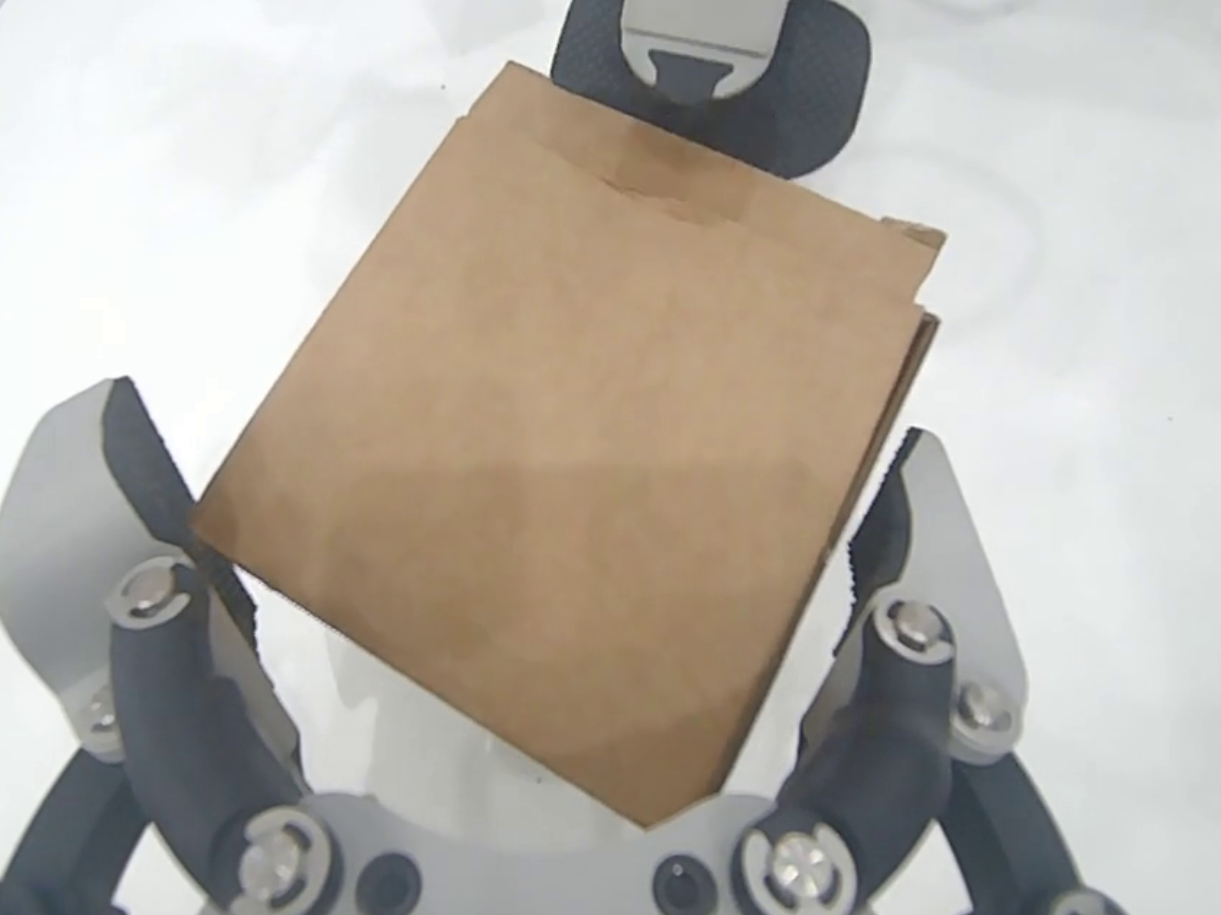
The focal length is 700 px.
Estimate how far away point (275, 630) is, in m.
0.172
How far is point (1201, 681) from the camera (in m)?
0.148
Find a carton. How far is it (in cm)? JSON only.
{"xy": [591, 440], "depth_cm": 9.5}
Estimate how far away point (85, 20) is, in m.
0.251
